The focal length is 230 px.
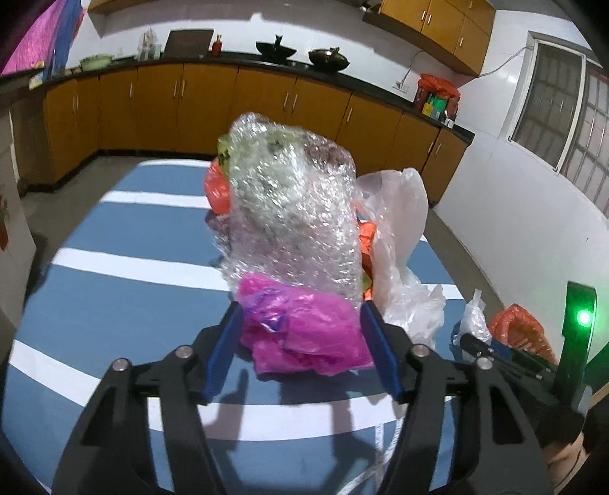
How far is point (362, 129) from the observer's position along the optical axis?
1459 millimetres

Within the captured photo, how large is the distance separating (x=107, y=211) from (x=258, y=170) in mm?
236

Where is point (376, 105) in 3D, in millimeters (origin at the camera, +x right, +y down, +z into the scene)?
(504, -993, 1342)

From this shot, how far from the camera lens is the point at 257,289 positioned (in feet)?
0.544

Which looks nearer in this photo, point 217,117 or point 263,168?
point 263,168

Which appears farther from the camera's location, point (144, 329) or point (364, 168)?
point (364, 168)

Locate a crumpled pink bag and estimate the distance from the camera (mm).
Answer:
(305, 327), 118 mm

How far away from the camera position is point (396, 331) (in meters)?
0.087

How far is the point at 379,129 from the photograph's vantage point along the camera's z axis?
1.463m

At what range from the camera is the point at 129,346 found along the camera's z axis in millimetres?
134

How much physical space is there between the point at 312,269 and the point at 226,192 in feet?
0.463

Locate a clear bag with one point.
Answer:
(396, 228)

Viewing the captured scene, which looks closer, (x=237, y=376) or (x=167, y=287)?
(x=237, y=376)

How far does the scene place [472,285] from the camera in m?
1.228

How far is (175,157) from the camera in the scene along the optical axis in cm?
145.3

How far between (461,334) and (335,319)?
7.20 inches

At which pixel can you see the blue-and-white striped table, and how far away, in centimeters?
(114,236), 20.8 centimeters

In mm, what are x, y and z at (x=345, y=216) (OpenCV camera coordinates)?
(34, -26, 186)

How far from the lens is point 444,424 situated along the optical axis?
140mm

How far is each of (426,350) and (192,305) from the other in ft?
0.593
